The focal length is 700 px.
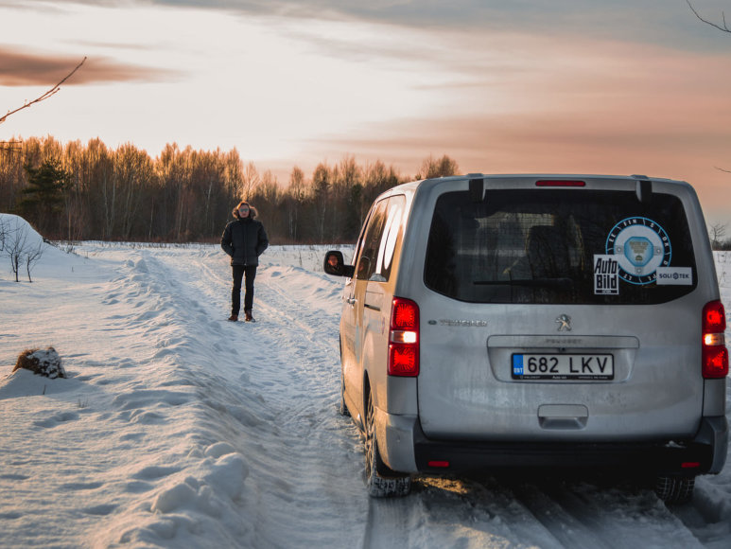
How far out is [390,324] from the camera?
385 centimetres

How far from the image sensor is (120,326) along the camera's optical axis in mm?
11072

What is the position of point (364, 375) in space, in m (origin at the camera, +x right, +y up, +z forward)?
(-0.01, -0.67, 4.62)

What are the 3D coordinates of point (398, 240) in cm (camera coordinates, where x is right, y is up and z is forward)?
(20, 20, 412)

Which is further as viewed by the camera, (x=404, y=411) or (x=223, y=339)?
(x=223, y=339)

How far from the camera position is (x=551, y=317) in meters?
3.65

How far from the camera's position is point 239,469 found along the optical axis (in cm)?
434

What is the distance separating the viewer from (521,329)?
3.64 metres

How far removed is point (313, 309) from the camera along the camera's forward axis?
47.5 feet

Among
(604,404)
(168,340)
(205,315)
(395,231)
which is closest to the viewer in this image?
(604,404)

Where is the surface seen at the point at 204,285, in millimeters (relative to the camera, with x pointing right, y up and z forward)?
(-4553, -308, 19818)

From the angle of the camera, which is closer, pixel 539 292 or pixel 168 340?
pixel 539 292

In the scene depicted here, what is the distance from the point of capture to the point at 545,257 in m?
3.74

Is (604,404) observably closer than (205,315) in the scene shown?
Yes

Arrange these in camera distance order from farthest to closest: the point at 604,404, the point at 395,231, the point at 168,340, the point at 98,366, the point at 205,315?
1. the point at 205,315
2. the point at 168,340
3. the point at 98,366
4. the point at 395,231
5. the point at 604,404

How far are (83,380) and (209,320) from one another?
5530 millimetres

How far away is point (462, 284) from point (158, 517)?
1.95 meters

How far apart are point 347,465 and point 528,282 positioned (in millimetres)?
2260

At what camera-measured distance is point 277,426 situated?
20.5 ft

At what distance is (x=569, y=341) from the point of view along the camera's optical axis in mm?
3651

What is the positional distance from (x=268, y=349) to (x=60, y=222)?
6770 cm

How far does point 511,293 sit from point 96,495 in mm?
2561

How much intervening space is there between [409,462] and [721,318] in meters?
1.88
